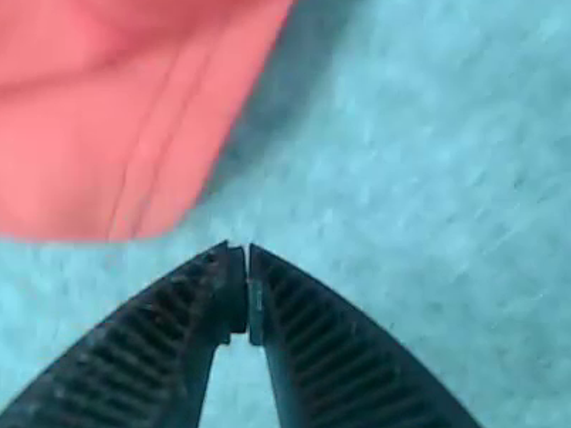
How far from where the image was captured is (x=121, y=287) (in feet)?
0.686

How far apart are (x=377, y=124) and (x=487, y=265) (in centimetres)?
5.6

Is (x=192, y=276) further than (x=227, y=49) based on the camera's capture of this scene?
No

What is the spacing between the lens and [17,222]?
0.185m

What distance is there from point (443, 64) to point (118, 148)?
0.087 m

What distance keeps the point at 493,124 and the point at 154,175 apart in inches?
3.56

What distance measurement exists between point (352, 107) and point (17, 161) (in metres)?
0.093

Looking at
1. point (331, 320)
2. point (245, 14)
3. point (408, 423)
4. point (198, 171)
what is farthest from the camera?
point (198, 171)

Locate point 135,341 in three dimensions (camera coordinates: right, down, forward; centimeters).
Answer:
(-2.4, 2.0, 10.3)

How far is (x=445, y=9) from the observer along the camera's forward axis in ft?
0.492

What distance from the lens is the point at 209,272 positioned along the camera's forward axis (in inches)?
4.94

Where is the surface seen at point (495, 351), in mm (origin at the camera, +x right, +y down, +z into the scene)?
(67, 44, 209)

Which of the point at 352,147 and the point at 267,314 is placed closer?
the point at 267,314

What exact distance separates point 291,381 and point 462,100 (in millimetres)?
95

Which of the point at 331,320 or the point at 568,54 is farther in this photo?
the point at 568,54

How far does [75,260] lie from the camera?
20.4cm

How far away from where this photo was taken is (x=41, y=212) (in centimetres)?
18.1

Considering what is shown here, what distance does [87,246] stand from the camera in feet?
0.658

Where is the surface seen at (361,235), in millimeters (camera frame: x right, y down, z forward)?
(22, 6, 189)

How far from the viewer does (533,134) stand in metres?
0.166

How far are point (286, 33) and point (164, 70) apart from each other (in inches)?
1.26

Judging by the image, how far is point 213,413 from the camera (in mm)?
238

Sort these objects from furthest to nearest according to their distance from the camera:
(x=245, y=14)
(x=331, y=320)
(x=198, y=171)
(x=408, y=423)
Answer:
1. (x=198, y=171)
2. (x=245, y=14)
3. (x=331, y=320)
4. (x=408, y=423)
